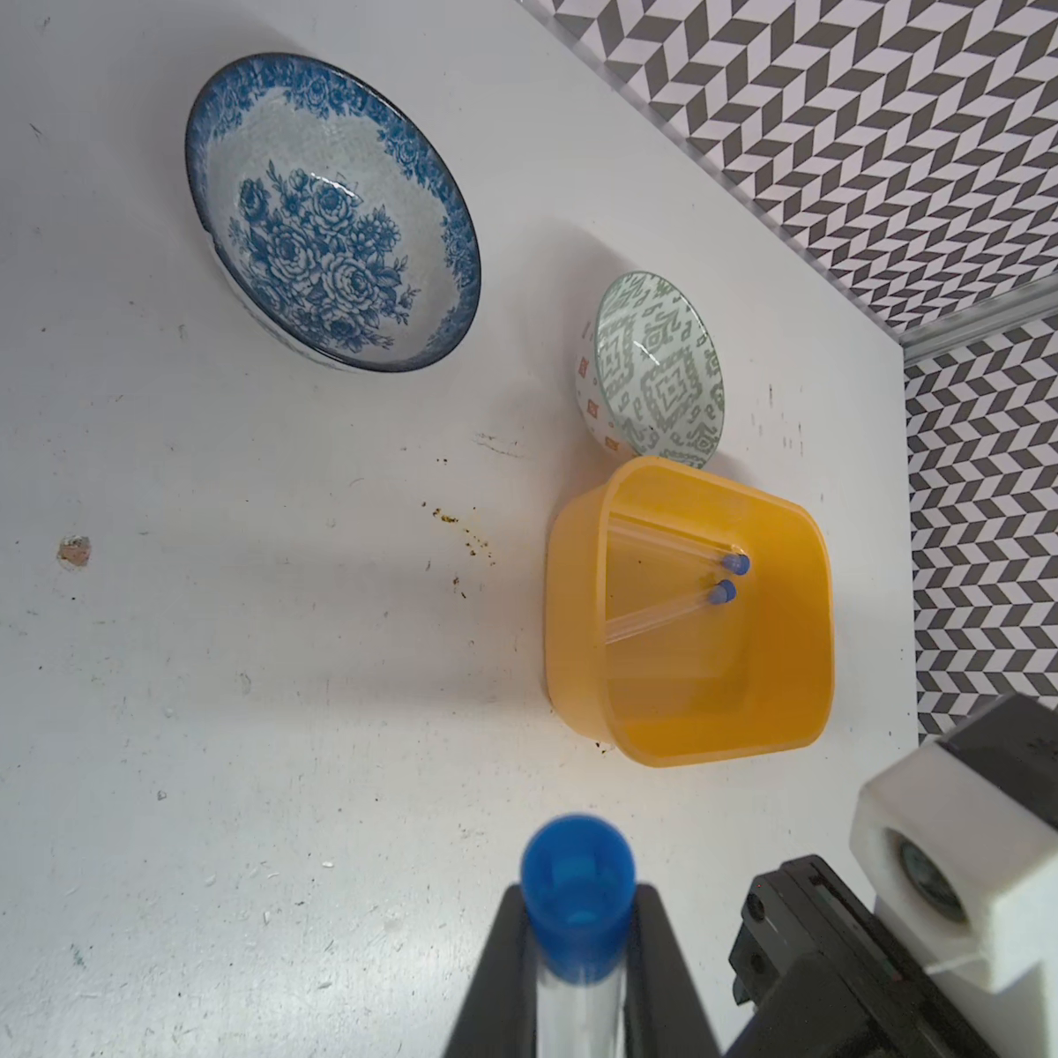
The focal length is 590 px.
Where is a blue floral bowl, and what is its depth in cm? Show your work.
Position in the image: (334, 214)
Opposite edges: (223, 267), (440, 158)
Apparent size = sqrt((440 - 223)^2 + (267 - 158)^2) = 243 px
Real size ≈ 11.0 cm
Distance from the camera = focal length * real size / apparent size = 590 * 11.0 / 243 = 26.7 cm
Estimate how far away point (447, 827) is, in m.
0.318
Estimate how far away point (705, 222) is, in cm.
53.8
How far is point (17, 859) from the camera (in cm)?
21.0
